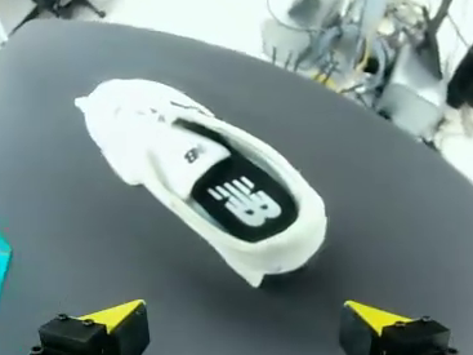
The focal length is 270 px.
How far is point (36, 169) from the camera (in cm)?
30.1
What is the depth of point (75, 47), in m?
0.364
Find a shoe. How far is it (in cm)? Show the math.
Location: (178, 167)
Edge pixels: (170, 209), (236, 128)
Span in the image = sqrt((236 - 170)^2 + (209 - 128)^2) = 104 px
True span ≈ 7.6 cm
Distance = focal length * true span / span in the image = 270 * 7.6 / 104 = 19.7 cm
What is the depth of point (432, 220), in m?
0.246
